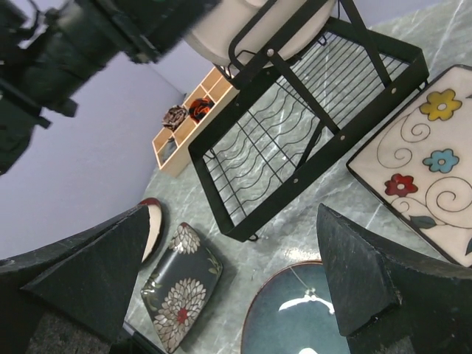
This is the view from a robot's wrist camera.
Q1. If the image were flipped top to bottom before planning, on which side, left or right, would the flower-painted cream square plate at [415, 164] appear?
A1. right

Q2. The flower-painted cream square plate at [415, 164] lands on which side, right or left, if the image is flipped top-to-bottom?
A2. right

